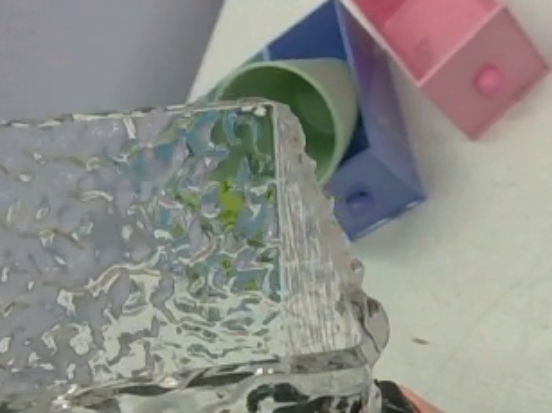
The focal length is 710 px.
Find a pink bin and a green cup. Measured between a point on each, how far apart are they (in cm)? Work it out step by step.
Pink bin: at (470, 58), depth ≈ 45.9 cm
Green cup: at (337, 112), depth ≈ 44.3 cm
Offset across the image ≈ 9.5 cm
Depth offset = 45.9 - 44.3 = 1.6 cm
Straight-line distance = sqrt(offset across the image^2 + depth offset^2) = sqrt(9.5^2 + 1.6^2) = 9.6 cm
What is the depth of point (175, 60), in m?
0.82
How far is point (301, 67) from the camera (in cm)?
43.6
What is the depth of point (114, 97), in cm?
77.1
